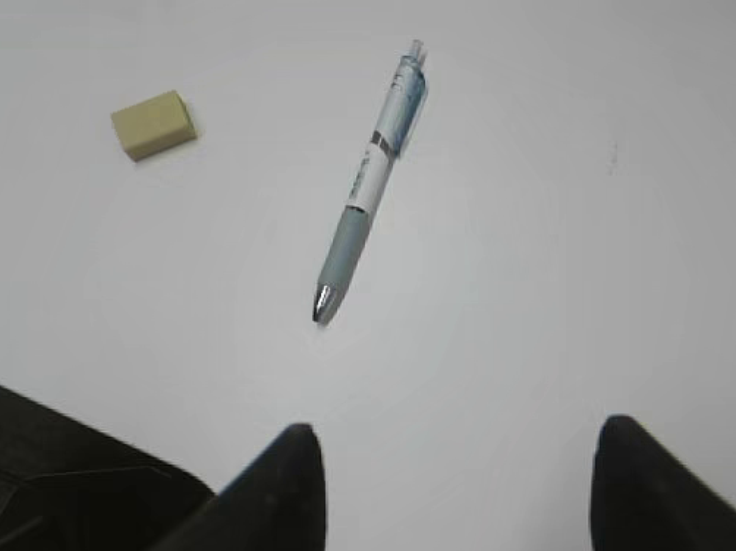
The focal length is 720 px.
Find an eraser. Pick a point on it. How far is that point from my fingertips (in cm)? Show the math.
Where the fingertips would meet: pixel (460, 475), depth ≈ 12.1 cm
Eraser: pixel (153, 125), depth ≈ 33.2 cm
Ahead = object depth − fingertip depth = 33.2 − 12.1 = 21.1 cm
Right of the fingertips ≈ -14.3 cm
Down from the fingertips ≈ -11.7 cm
Distance = √(ahead² + right² + down²) = √(21.1² + (-14.3)² + (-11.7)²) = 28.0 cm
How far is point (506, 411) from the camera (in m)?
0.309
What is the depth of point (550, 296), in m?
0.322
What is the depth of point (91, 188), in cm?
33.6
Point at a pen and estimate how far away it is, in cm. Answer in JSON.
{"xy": [408, 88], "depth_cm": 34.0}
